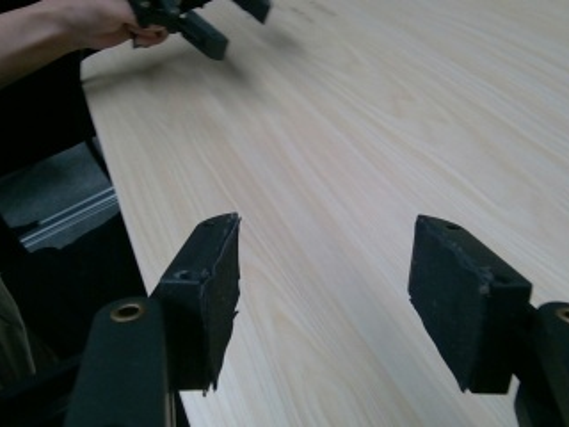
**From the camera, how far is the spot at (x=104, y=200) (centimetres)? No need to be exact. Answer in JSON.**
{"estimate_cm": 128}

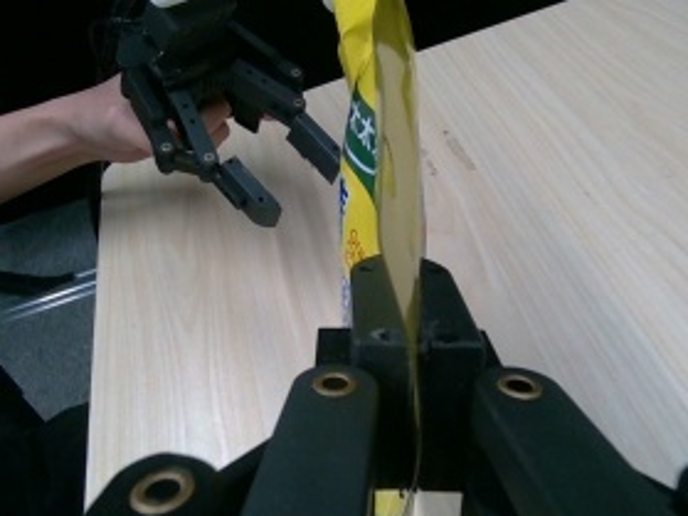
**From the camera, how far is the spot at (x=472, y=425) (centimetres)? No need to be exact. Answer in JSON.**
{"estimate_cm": 7}

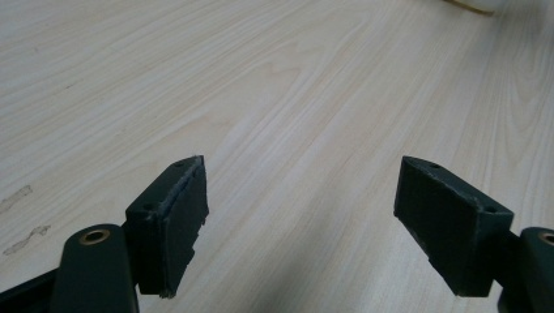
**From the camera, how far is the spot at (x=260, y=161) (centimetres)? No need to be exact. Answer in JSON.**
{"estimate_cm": 17}

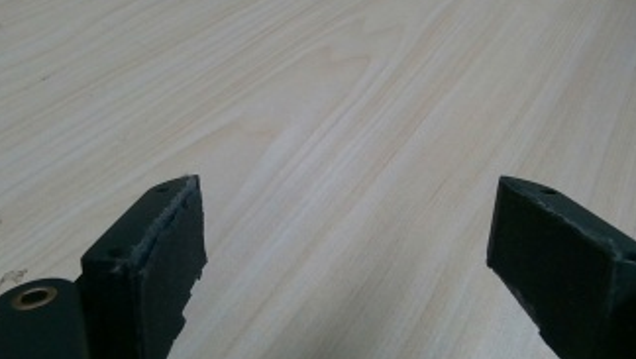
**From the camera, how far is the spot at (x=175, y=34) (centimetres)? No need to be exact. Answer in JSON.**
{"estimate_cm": 23}

